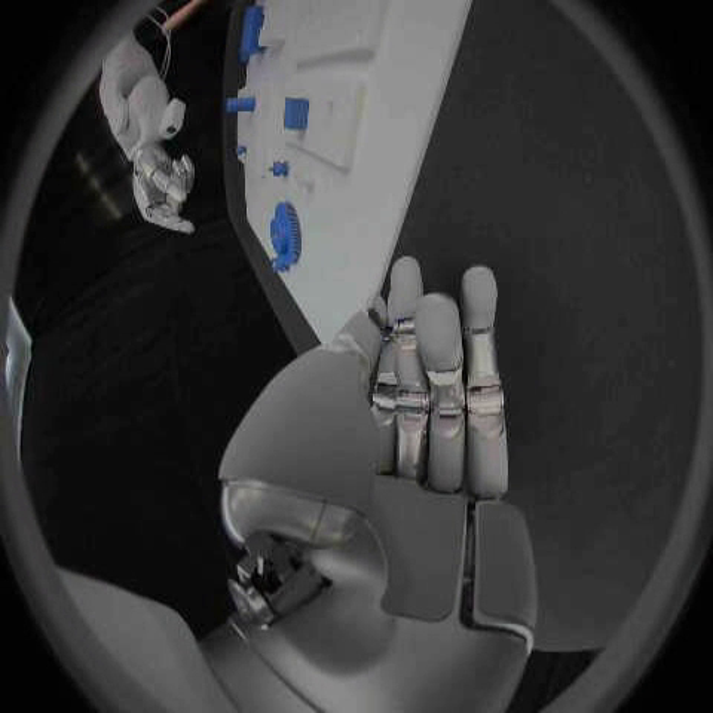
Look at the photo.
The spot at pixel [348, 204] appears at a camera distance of 5.6 inches.
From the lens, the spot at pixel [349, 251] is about 6.4 inches away.
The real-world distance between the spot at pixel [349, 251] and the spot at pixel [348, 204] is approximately 1.2 inches.
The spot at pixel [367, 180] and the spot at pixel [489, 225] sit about 3.3 inches from each other.
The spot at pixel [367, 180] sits 4.8 inches from the camera.
